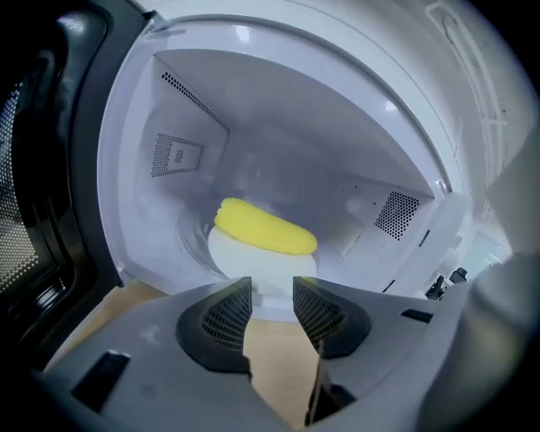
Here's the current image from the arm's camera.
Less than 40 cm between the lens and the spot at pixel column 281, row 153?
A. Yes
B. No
A.
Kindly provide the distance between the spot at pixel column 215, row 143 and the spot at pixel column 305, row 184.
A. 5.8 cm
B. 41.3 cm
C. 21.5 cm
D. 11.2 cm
C.
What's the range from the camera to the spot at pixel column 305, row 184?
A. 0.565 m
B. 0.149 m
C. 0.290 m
C.
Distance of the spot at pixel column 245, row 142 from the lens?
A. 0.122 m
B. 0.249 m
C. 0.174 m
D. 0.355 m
B.
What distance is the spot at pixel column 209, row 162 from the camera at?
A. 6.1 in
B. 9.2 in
B.
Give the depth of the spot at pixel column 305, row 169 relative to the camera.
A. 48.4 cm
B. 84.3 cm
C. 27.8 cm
C.
